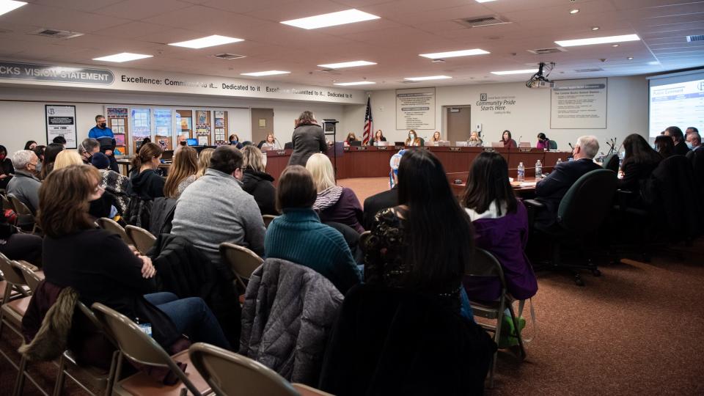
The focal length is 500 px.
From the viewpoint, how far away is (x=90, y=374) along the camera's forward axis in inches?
76.9

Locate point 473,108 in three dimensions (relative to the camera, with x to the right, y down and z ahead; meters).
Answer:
(3.80, -2.79, 15.59)

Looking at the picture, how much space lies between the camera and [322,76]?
503 inches

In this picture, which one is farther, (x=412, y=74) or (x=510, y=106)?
(x=510, y=106)

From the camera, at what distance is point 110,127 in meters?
11.5

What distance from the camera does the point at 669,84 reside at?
11336mm

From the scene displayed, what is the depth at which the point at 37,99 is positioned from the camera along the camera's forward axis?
10141 mm

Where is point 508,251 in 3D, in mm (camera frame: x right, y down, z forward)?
(868, 299, 2762)

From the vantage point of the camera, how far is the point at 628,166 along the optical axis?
5336 mm

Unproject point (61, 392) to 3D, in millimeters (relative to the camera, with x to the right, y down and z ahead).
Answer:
(-1532, 1029, 2633)

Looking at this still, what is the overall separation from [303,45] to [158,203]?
5.14 meters

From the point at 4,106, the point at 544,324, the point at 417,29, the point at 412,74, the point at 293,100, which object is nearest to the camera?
the point at 544,324

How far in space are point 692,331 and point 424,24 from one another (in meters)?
4.60

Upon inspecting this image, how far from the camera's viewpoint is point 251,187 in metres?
3.77

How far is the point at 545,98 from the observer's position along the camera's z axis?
14297 mm

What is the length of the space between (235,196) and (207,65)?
841cm

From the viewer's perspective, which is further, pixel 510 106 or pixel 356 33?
pixel 510 106

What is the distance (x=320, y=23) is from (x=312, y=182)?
15.7 ft

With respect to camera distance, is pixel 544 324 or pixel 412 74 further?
pixel 412 74

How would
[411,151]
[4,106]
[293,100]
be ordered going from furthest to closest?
[293,100], [4,106], [411,151]

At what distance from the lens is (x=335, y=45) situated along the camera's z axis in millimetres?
7922

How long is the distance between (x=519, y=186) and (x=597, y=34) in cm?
344

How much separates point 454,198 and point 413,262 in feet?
0.91
